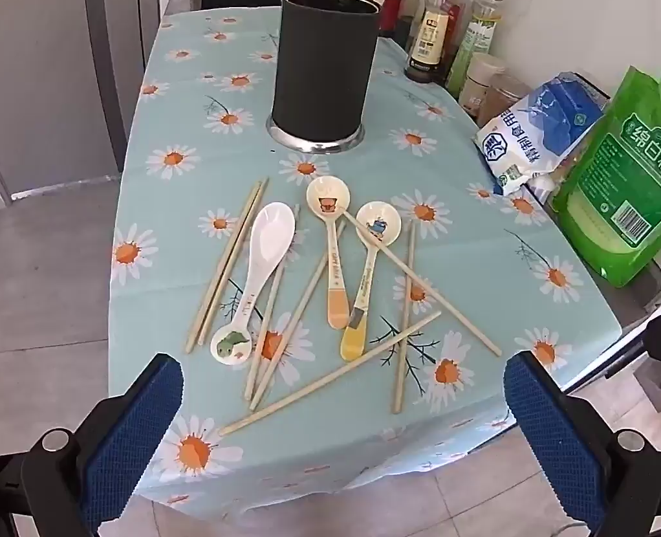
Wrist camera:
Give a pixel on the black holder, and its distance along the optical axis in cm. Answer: column 324, row 69, 36.5cm
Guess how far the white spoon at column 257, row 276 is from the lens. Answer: 32.3cm
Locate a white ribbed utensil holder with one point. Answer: not in frame
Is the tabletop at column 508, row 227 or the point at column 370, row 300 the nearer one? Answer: the point at column 370, row 300
